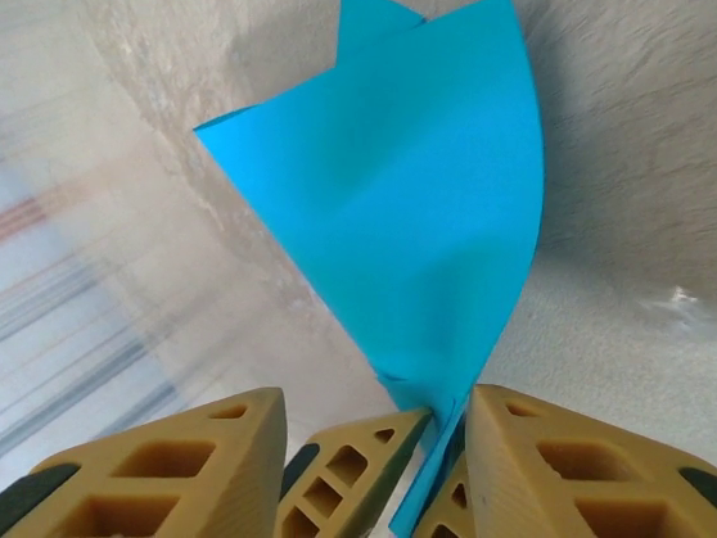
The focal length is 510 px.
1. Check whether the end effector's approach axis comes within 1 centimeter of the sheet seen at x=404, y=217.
No.
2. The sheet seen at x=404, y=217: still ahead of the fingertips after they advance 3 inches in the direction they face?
No.
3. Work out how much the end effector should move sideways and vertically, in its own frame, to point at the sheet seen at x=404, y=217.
0.2 inches right, 0.8 inches up.
